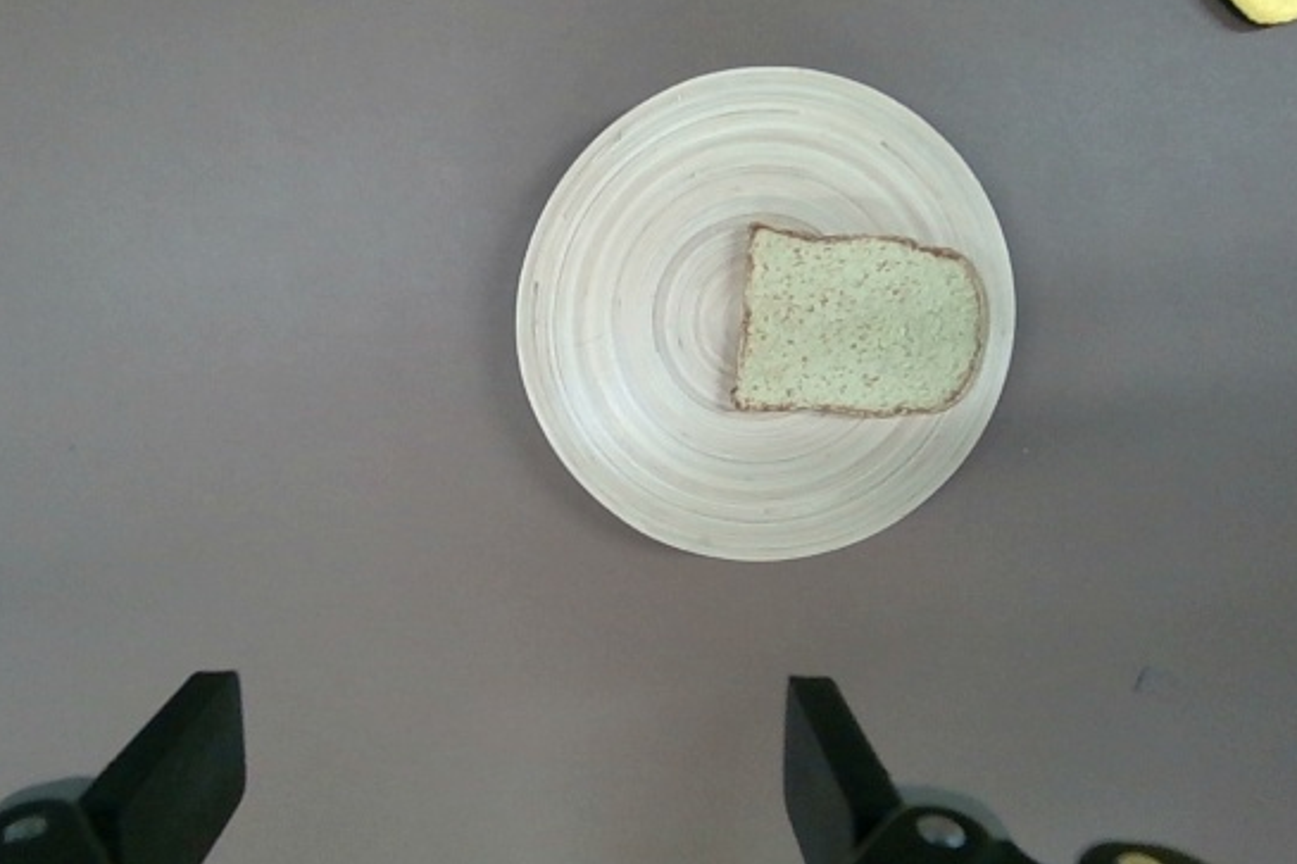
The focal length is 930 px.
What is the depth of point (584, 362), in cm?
59.3
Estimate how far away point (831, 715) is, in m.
0.133
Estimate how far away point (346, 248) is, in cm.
61.4
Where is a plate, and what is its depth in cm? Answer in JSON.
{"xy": [629, 298], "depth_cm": 59.2}
